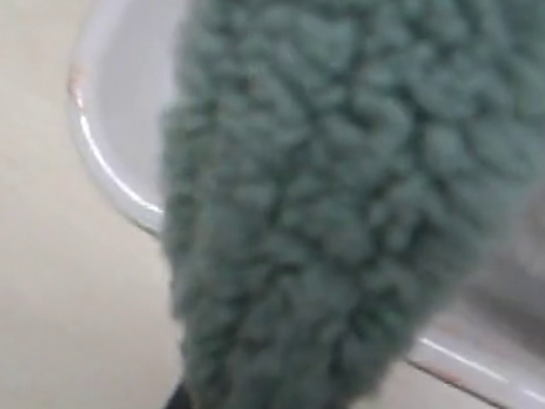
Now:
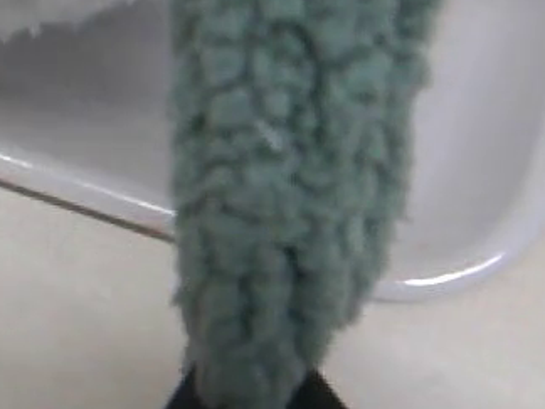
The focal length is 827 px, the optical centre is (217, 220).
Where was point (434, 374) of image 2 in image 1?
out of view
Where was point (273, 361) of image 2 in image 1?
moved
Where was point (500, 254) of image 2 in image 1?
out of view
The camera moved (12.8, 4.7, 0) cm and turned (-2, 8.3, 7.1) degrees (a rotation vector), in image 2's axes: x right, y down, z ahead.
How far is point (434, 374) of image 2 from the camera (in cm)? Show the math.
Match in image 1: out of view, so can't triangulate
Depth by eye ≈ 16.2 cm
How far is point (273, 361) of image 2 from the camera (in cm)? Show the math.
Match in image 1: it moved, so can't triangulate
Depth by eye ≈ 9.4 cm
